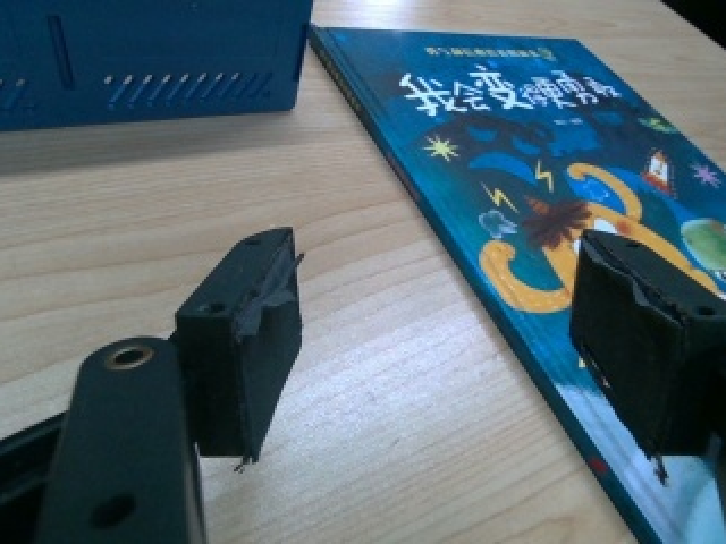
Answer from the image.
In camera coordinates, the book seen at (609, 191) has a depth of 23.7 cm.
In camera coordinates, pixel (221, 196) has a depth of 18.4 cm.
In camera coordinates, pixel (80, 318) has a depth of 14.4 cm.
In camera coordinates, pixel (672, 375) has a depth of 7.2 cm.
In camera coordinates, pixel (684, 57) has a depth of 42.7 cm.
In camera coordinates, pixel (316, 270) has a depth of 17.4 cm.
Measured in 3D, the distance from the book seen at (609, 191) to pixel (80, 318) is 22.9 cm.
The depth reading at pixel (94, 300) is 14.8 cm.
